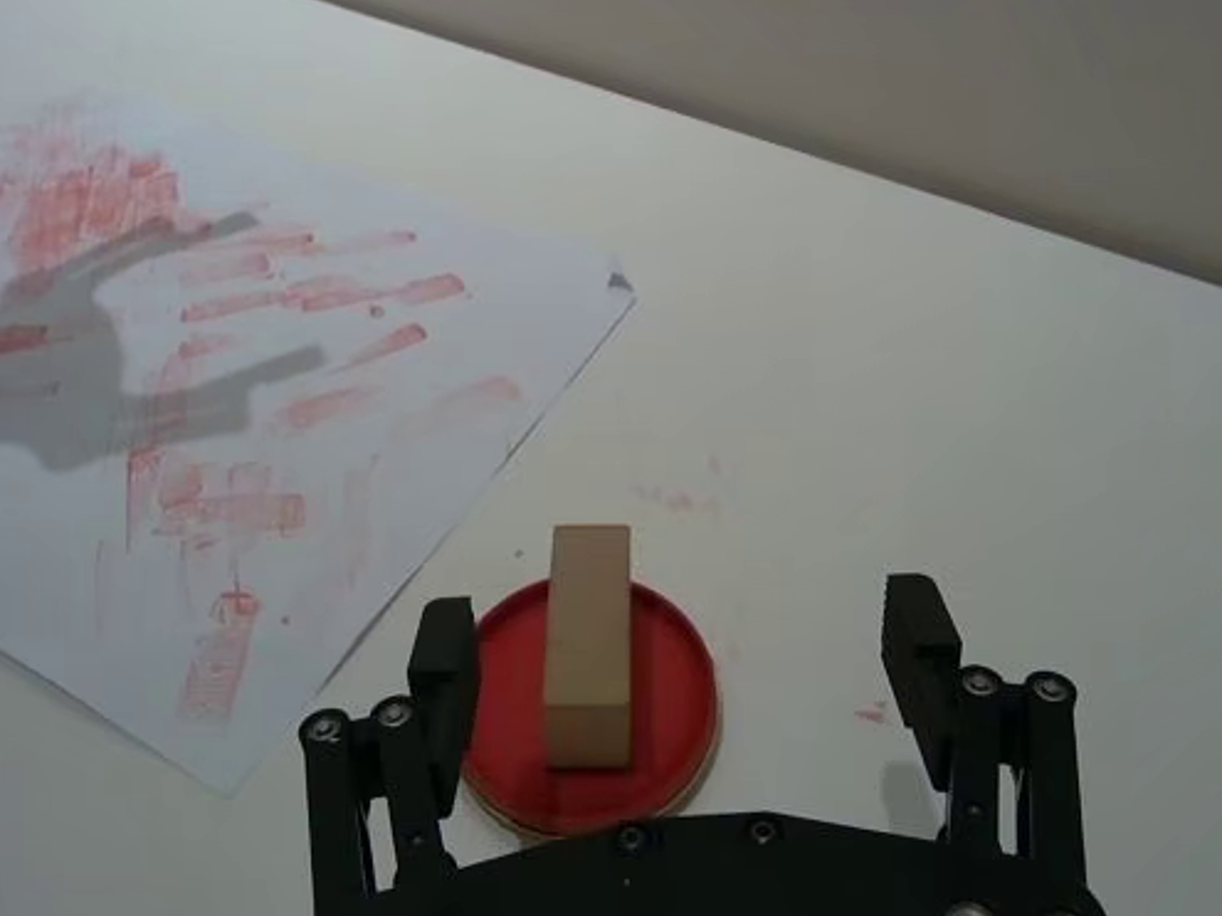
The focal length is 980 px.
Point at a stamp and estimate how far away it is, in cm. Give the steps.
Location: (588, 643)
Endpoints: (587, 524), (587, 769)
Size in pixels = 769 - 524 = 245 px
Physical size: about 5.5 cm
Distance from the camera = focal length * physical size / size in pixels = 980 * 5.5 / 245 = 22.0 cm
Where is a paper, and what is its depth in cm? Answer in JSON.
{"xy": [40, 354], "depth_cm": 32.3}
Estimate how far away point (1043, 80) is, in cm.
34.4
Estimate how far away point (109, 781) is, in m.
0.230
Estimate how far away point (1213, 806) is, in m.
0.227
